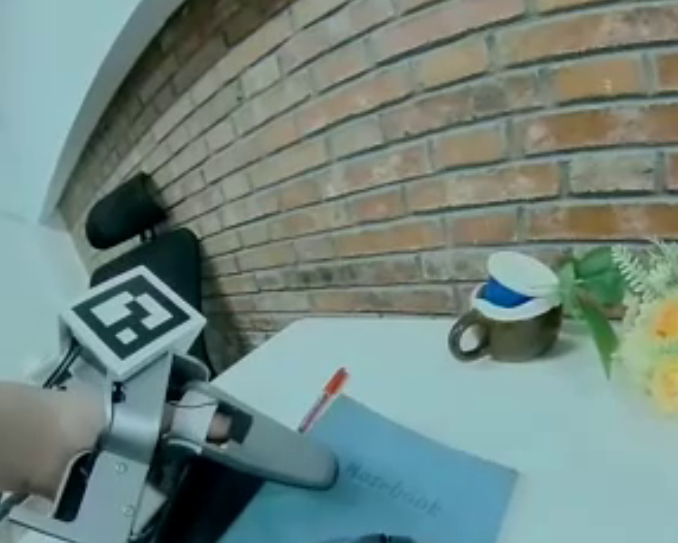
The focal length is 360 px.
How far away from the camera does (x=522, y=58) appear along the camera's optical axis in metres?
0.41

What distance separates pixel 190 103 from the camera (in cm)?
86.5

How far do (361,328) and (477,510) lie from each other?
378mm

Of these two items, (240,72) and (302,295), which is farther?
(302,295)

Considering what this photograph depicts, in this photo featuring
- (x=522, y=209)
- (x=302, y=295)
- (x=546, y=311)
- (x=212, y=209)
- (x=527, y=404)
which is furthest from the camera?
(x=212, y=209)

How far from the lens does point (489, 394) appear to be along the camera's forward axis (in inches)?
11.96

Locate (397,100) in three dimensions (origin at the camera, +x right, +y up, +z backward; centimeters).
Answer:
(8.2, 26.3, -54.5)

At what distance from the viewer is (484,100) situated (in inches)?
18.21

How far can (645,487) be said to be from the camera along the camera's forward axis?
0.499ft

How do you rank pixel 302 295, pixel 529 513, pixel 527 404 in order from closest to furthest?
pixel 529 513, pixel 527 404, pixel 302 295

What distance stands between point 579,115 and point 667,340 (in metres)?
0.32

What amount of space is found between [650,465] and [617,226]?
33.5 cm

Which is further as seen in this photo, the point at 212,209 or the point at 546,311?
the point at 212,209

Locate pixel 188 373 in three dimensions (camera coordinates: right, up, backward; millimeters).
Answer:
(-92, -58, -206)

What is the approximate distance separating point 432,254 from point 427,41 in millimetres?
322

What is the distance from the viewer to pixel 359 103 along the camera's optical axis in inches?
23.15

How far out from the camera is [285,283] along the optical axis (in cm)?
87.5

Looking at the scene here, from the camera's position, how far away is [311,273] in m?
0.80

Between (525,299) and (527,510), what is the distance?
19.4 cm

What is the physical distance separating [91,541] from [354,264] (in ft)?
2.04

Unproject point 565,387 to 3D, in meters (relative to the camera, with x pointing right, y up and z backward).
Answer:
(0.206, -0.098, -0.274)

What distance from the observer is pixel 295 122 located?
68.6cm

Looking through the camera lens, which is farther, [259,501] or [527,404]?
[527,404]
